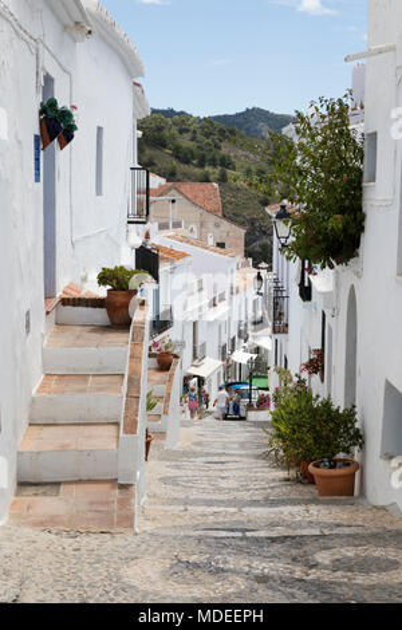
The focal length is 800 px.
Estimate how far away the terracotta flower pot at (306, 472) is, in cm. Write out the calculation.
Endpoints: (301, 461), (309, 484)
True size ≈ 31.2 cm
Size in the image = √((309 - 301)² + (484 - 461)²) = 24 px
Depth = focal length · true size / size in the image = 800 · 31.2 / 24 = 1040.0 cm
